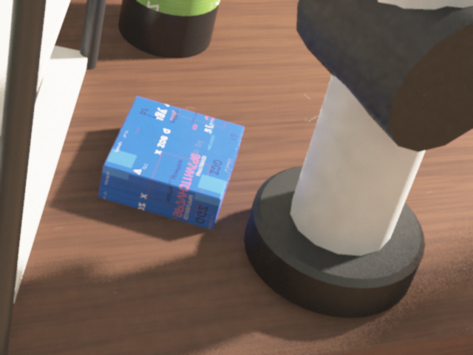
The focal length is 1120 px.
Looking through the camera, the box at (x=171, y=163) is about 73.6 cm away.
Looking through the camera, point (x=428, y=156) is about 84.8 cm away.
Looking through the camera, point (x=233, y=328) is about 67.5 cm away.
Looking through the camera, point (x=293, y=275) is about 68.3 cm away.
